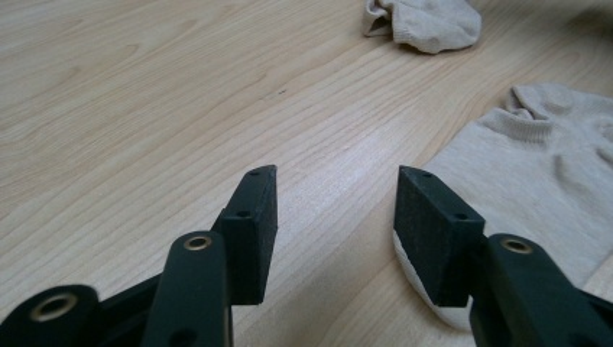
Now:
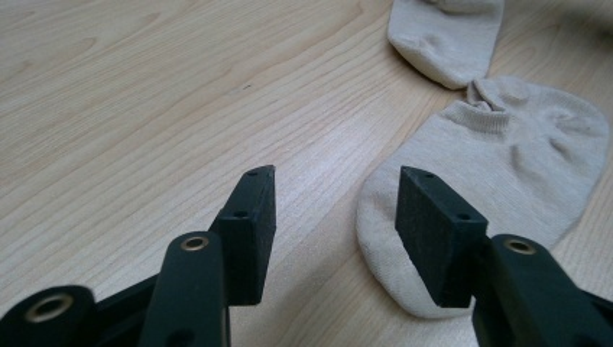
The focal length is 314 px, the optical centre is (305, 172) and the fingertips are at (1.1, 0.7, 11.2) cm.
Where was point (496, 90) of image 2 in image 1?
[537, 97]
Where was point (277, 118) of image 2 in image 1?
[312, 124]
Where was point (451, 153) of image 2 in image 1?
[490, 162]
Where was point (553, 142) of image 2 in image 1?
[600, 152]
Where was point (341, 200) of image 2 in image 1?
[377, 207]
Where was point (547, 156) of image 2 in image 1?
[594, 167]
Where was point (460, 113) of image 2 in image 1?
[499, 121]
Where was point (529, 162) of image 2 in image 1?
[575, 173]
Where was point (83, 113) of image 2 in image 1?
[127, 116]
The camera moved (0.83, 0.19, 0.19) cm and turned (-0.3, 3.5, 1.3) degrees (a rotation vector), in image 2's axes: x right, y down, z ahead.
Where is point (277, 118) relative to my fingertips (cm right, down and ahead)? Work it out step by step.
Match in image 1: (312, 124)
Lens distortion: small
Corrected for the turn = (312, 124) rotated by (0.3, -3.5, -1.3) degrees = (292, 122)
Disparity in x = 292 − 277 = 15 px
Pixels from centre = 292 − 305 = -13 px
Depth = (focal length × move right − pixels from centre × move ahead) ÷ disparity = (314 × 0.83 − (-13) × 0.19) ÷ 15 = (260.62 − (-2.47)) ÷ 15 = 263.09 ÷ 15 = 17.5 cm
Right of the camera = (x − centre x) × depth ÷ focal length = (277 − 305) × 17.5 ÷ 314 = -1.6 cm
Down from the camera = (y − centre y) × depth ÷ focal length = (118 − 172) × 17.5 ÷ 314 = -3.0 cm
From the fingertips = (right, down, depth) − fingertips = (-1.6, -3.0, 17.5) − (1.1, 0.7, 11.2) = (-2.7, -3.7, 6.3) cm
Would closing now pinch that exact spot? no
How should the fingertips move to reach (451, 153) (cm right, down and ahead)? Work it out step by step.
Match in image 1: (490, 162)
Lens distortion: small
Corrected for the turn = (490, 162) rotated by (0.3, -3.5, -1.3) degrees = (465, 157)
Disparity in x = 465 − 451 = 14 px
Pixels from centre = 465 − 305 = 160 px
Depth = (focal length × move right − pixels from centre × move ahead) ÷ disparity = (314 × 0.83 − 160 × 0.19) ÷ 14 = (260.62 − 30.4) ÷ 14 = 230.22 ÷ 14 = 16.4 cm
Right of the camera = (x − centre x) × depth ÷ focal length = (451 − 305) × 16.4 ÷ 314 = 7.6 cm
Down from the camera = (y − centre y) × depth ÷ focal length = (153 − 172) × 16.4 ÷ 314 = -1.0 cm
From the fingertips = (right, down, depth) − fingertips = (7.6, -1.0, 16.4) − (1.1, 0.7, 11.2) = (6.5, -1.7, 5.2) cm
Would closing now pinch that exact spot? no
